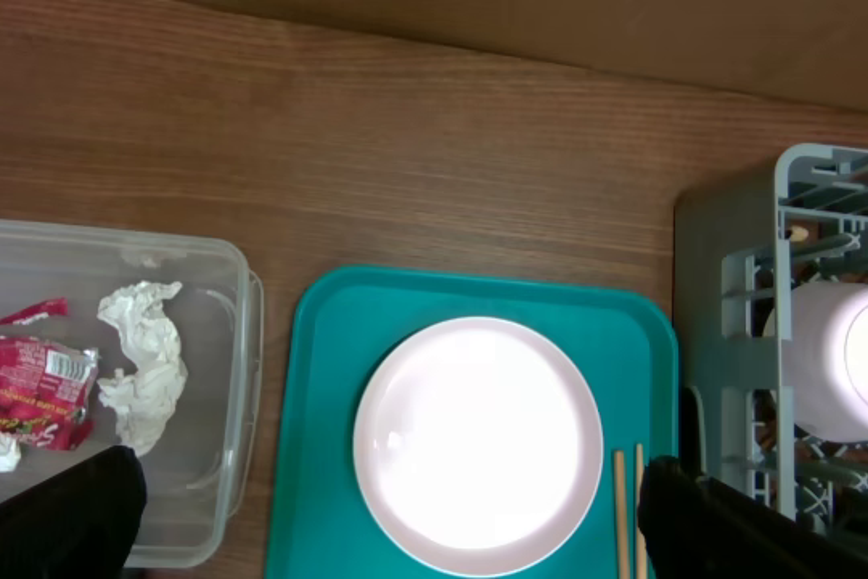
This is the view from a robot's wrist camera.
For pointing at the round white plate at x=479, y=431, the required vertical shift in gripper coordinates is down.
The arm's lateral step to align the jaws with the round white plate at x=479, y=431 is 3 inches right.
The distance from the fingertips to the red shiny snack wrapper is 15 inches.
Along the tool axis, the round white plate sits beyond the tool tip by 10 inches.
